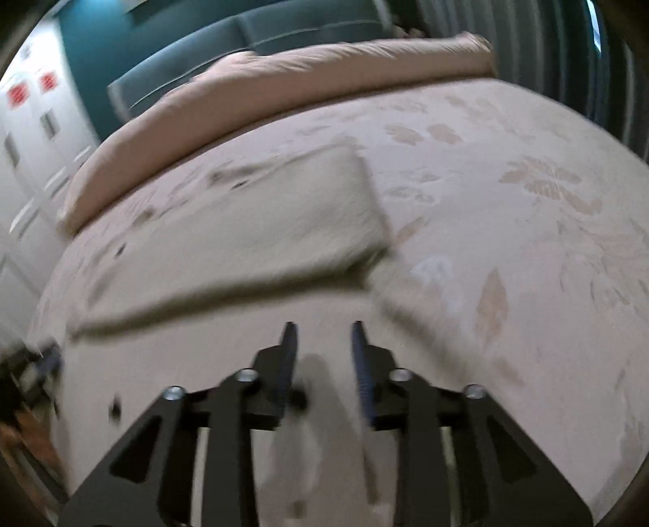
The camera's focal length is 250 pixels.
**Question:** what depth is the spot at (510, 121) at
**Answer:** Roughly 30.1 cm

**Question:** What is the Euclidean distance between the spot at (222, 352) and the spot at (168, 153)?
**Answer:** Roughly 65.1 cm

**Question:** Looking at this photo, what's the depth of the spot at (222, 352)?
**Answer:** Roughly 14.8 cm

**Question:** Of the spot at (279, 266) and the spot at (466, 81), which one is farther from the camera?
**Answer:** The spot at (466, 81)

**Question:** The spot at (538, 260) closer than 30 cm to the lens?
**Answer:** Yes

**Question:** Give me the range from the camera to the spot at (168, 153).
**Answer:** Roughly 54.7 cm

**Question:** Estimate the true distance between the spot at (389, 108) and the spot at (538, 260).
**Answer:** Roughly 41.3 cm

